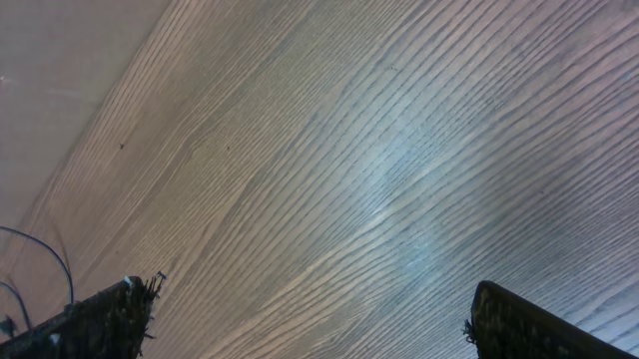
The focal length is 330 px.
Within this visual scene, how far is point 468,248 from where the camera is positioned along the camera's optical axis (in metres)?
0.292

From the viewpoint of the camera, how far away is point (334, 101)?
0.336m

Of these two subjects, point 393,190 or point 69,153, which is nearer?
point 393,190

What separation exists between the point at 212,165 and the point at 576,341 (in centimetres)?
38.4

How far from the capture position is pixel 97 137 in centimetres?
47.5

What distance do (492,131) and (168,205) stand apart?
38.7cm

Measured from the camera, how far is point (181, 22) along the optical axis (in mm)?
411

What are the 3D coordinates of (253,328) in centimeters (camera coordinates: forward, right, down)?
(38.0, -7.5, 17.8)

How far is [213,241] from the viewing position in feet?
1.311

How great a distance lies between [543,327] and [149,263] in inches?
18.66

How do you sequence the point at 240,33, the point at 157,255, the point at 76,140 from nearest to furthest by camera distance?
the point at 240,33 → the point at 157,255 → the point at 76,140

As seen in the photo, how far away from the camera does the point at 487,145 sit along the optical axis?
28.4 cm

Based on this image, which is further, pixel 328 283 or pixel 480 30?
pixel 328 283

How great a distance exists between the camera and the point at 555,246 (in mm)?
266

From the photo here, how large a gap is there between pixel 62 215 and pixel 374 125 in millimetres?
513

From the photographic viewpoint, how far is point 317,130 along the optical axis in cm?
34.5

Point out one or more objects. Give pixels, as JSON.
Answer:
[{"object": "thin cable", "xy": [61, 262]}]

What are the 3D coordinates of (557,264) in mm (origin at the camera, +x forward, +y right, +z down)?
(266, 200, 72)
